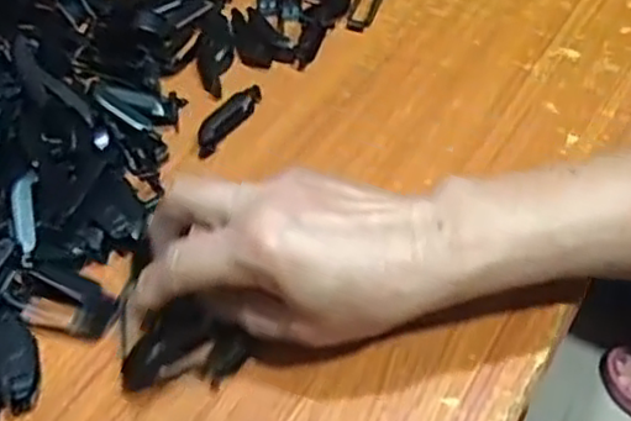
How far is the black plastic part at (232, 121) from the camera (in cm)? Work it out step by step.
Edges: (197, 148), (259, 86)
True size ≈ 5.4 cm
Size in pixels = √((259 − 197)² + (148 − 86)²) = 88 px
Focal length ≈ 770 px
Depth = focal length × true size / size in pixels = 770 × 5.4 / 88 = 47.2 cm
